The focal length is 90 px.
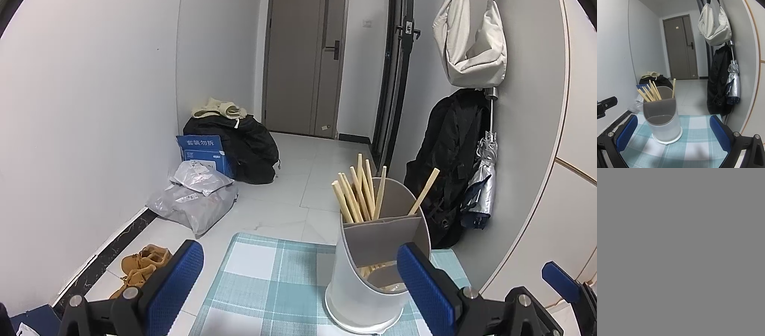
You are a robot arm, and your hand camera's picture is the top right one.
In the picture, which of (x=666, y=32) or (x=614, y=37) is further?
(x=666, y=32)

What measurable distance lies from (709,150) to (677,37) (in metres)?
2.66

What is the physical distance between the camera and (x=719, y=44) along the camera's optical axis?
42.4cm

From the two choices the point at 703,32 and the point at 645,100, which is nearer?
the point at 645,100

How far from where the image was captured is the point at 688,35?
220.8 cm

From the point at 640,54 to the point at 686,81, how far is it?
57.20 inches

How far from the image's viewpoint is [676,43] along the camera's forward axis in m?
2.38

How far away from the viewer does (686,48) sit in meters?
2.36

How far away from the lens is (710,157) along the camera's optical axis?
0.17m

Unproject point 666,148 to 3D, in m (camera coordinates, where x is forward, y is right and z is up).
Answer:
(0.223, -0.045, -0.213)

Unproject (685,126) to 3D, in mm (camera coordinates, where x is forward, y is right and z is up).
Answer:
(327, 22, -176)

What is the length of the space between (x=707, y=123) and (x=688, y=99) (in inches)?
44.17

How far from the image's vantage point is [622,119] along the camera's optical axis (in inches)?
36.88

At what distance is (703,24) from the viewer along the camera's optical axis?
41.6cm

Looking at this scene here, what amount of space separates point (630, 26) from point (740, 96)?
1787 millimetres

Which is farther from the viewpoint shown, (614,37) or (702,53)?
(702,53)

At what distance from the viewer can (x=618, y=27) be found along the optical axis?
2.787 ft

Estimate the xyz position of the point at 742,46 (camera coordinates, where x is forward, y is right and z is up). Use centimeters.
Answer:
(30.4, 29.1, 17.9)

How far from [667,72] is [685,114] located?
1.86 m

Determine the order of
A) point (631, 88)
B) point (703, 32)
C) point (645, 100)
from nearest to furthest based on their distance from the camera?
point (645, 100) < point (703, 32) < point (631, 88)

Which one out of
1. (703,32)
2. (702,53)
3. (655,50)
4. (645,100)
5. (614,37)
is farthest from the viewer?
(702,53)

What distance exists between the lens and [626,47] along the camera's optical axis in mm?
1082

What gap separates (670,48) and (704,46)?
1036mm
